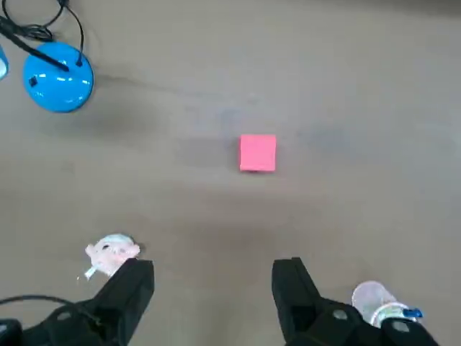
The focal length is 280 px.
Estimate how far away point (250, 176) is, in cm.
60.6
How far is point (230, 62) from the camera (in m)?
0.578
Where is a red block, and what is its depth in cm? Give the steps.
Location: (258, 153)
Endpoints: (238, 153), (276, 153)
Apparent span = 276 - 238 = 38 px
Physical span ~ 6.4 cm
Distance from the camera = focal length * physical span / apparent span = 280 * 6.4 / 38 = 47.2 cm
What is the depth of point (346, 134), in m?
0.597
